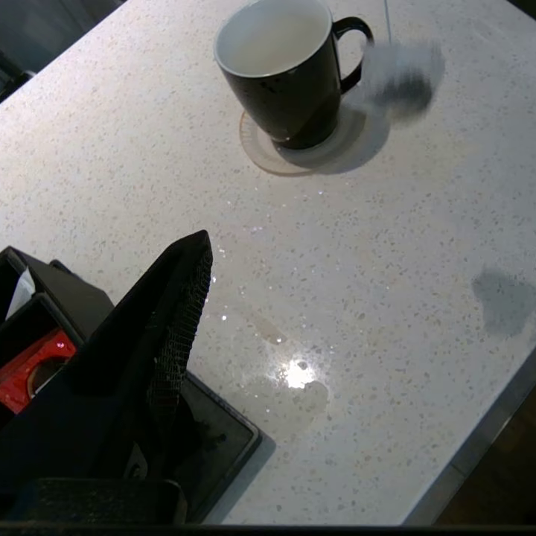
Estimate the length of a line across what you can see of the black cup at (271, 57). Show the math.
Real size ≈ 10.4 cm
Edge pixels: (219, 31), (341, 93)
Size in pixels = sqrt((341 - 219)^2 + (93 - 31)^2) = 137 px
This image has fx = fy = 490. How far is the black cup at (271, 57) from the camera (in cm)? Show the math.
Depth = focal length * real size / size in pixels = 490 * 10.4 / 137 = 37.2 cm
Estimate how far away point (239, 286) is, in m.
0.381
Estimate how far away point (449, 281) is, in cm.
34.8
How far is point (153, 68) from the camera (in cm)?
51.5
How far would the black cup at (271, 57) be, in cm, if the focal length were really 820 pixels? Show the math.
Depth = focal length * real size / size in pixels = 820 * 10.4 / 137 = 62.2 cm
